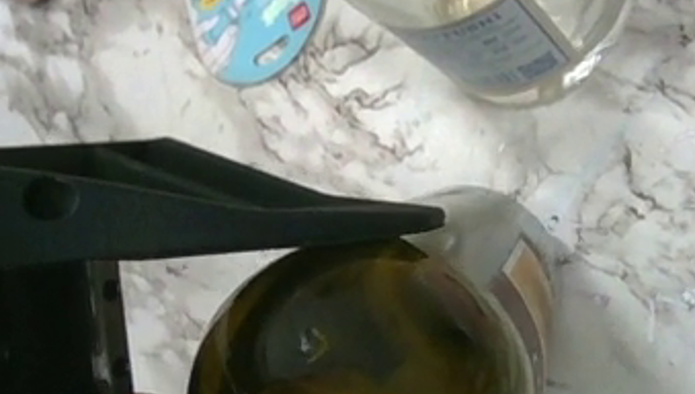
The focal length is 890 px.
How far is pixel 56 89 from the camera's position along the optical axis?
1.770ft

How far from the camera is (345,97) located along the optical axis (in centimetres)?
42.7

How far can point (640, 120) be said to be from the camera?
352 millimetres

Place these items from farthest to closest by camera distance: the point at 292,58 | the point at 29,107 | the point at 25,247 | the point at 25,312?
the point at 29,107
the point at 292,58
the point at 25,312
the point at 25,247

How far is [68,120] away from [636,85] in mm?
325

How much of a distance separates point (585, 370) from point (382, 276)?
19.0 centimetres

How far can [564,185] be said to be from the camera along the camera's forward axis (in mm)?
361

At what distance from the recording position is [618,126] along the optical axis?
356 millimetres

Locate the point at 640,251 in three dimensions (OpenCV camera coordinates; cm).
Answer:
(11.0, 2.1, 34.0)

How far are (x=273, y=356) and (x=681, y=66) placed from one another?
0.239m

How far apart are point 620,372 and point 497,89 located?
4.62 inches

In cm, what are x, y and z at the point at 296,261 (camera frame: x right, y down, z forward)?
(-1.1, 1.4, 18.3)

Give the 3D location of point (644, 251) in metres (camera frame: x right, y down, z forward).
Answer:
(0.111, 0.021, 0.339)

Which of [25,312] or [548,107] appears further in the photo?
[548,107]

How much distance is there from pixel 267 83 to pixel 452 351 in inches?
11.88

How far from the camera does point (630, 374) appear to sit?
33.0cm

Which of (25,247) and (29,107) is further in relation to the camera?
(29,107)

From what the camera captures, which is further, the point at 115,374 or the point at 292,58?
the point at 292,58

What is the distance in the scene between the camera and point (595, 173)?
0.356 meters

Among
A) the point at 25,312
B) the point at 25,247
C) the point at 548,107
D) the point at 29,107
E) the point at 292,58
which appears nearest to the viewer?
the point at 25,247

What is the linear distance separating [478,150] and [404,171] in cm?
3.5

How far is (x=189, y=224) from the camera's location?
0.167m

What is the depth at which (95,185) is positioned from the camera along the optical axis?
15.8 cm
